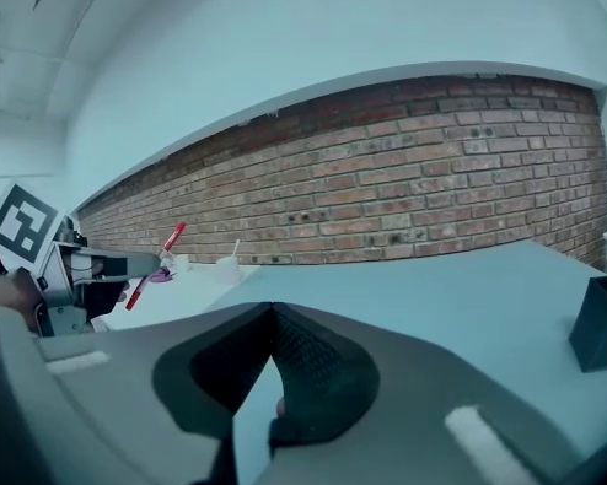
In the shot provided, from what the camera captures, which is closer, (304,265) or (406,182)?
(406,182)

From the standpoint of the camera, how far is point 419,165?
1.925 ft

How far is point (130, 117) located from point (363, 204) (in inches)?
57.09

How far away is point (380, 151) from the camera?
60.8 centimetres

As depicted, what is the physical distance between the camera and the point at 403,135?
1.872 ft

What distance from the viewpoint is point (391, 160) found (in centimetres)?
60.7

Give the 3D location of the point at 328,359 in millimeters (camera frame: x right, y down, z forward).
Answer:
(11, 47, 71)

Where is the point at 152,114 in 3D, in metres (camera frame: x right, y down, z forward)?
(-0.804, -0.680, 0.656)

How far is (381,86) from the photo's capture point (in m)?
0.533

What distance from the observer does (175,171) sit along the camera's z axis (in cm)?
85.6

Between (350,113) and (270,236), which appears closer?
(350,113)

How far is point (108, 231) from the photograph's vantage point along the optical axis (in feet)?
4.189

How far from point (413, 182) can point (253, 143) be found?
65.4 cm

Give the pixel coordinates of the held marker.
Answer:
(173, 237)

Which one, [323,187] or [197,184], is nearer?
[323,187]

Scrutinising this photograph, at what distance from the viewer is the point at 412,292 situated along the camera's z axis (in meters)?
0.470

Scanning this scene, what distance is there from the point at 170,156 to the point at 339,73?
995 millimetres

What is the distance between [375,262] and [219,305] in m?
0.568
